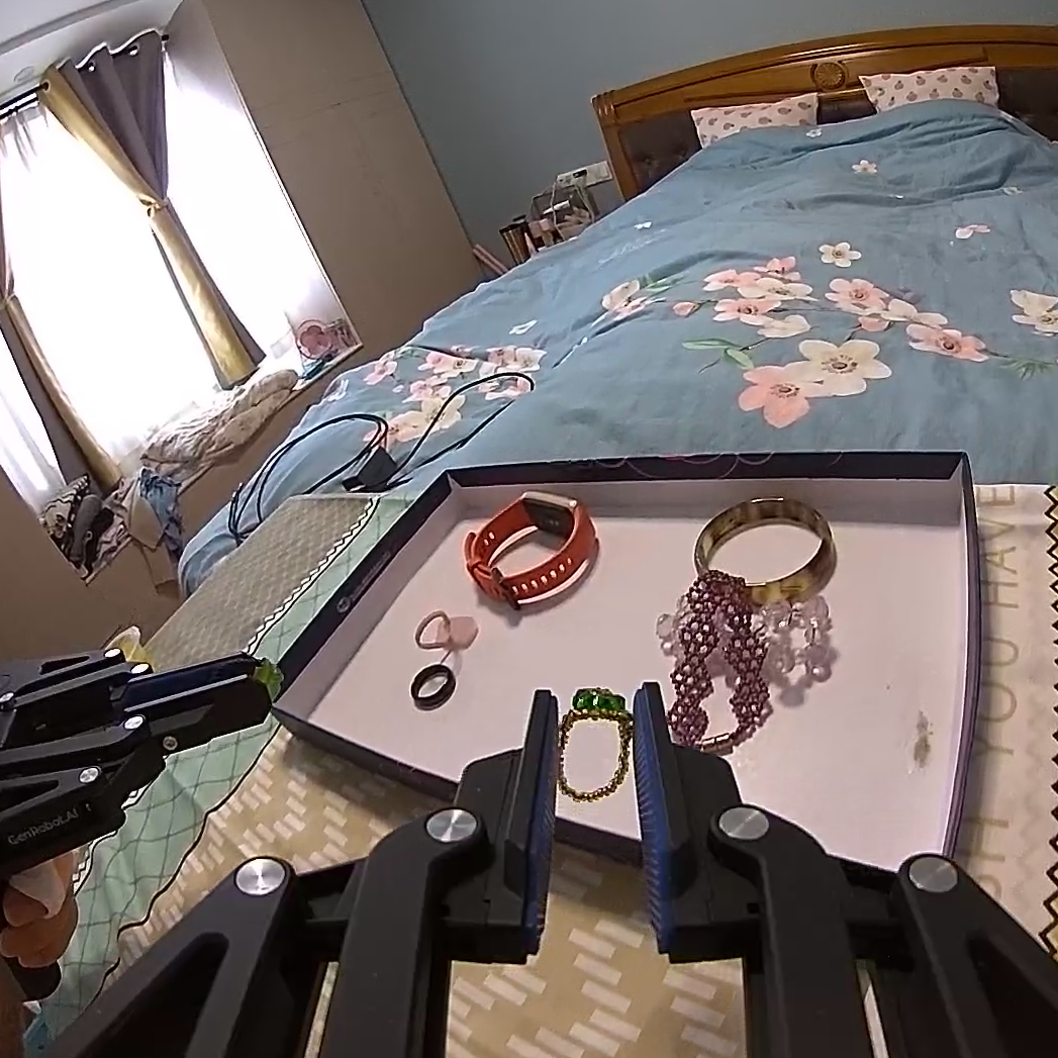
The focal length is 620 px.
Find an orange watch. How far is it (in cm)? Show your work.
Location: (550, 515)
Endpoints: (479, 588), (586, 510)
Size in the image = sqrt((586 - 479)^2 + (588 - 510)^2) = 132 px
Actual size ≈ 6.5 cm
Depth = focal length * actual size / size in the image = 620 * 6.5 / 132 = 30.5 cm
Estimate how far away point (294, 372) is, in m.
2.167
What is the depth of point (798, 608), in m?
0.230
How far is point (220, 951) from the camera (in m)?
0.049
